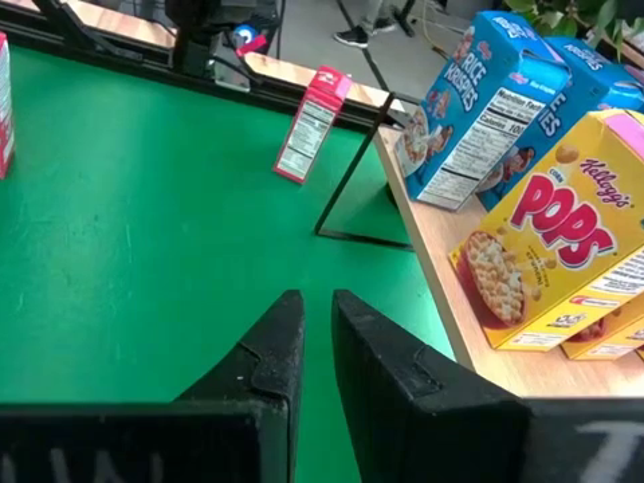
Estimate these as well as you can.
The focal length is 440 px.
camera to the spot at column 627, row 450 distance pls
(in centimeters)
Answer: About 3.8 cm.
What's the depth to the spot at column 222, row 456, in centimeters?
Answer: Roughly 3.5 cm.
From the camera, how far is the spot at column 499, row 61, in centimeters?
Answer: About 28.0 cm.
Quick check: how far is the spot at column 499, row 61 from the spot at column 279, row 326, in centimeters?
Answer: approx 26.3 cm
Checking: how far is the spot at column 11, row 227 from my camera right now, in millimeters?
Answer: Roughly 348 mm.
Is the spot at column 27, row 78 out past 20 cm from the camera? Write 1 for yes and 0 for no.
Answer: 1
